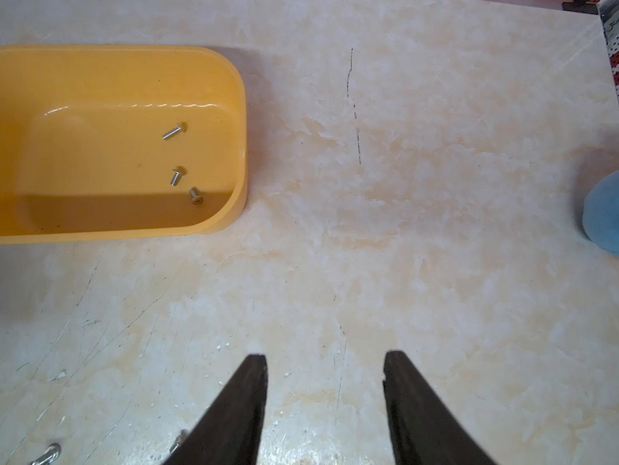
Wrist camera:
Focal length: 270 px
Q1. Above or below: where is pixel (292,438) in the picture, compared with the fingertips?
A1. Pixel (292,438) appears below the fingertips in the picture.

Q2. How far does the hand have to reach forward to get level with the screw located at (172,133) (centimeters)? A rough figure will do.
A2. 24 centimeters more.

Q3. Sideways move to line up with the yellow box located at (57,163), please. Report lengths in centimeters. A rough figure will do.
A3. Approximately 28 centimeters left.

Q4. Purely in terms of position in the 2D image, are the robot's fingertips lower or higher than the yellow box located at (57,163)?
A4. In the 2D image, the robot's fingertips appear lower than the yellow box located at (57,163).

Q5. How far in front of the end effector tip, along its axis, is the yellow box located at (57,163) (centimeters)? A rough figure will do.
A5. Approximately 21 centimeters.

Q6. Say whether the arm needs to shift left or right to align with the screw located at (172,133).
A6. I'm going with left.

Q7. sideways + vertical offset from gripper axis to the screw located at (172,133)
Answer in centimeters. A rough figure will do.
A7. Go 16 centimeters left and 4 centimeters up.

